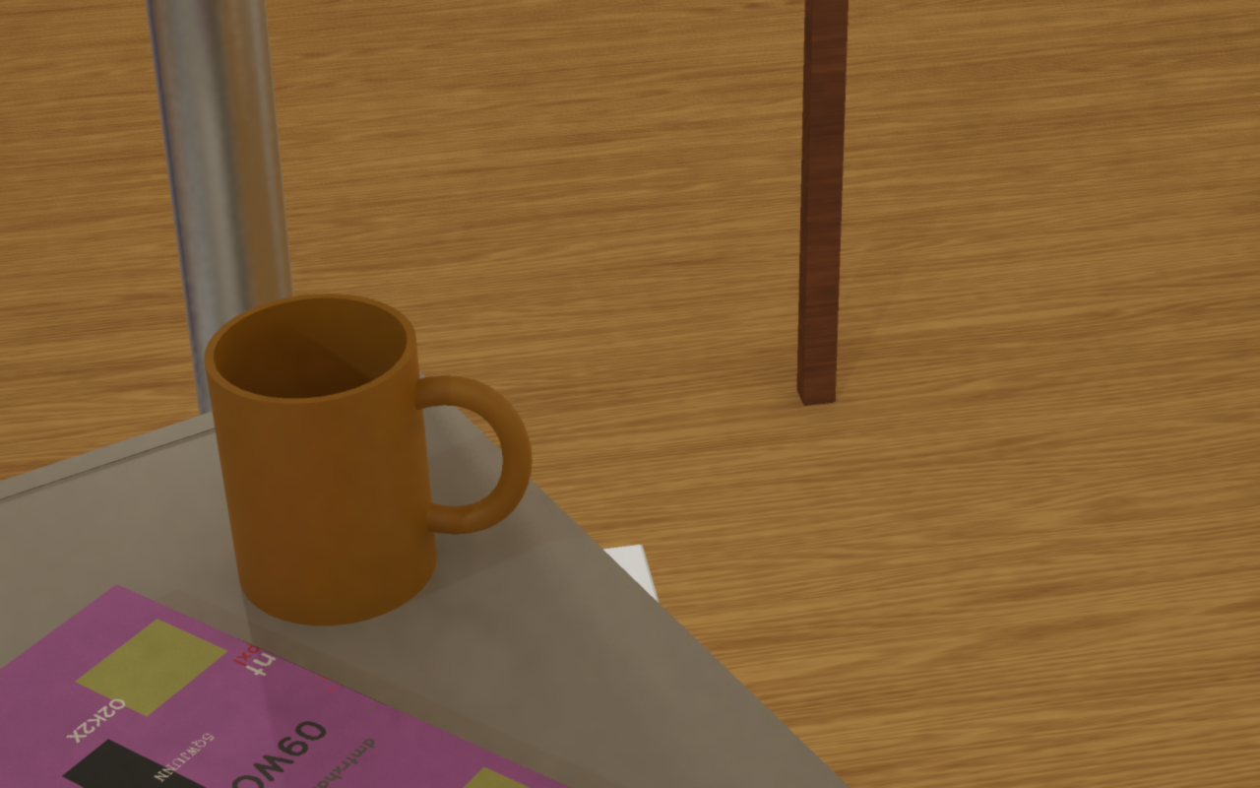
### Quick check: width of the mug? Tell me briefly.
Close to 10.1 cm.

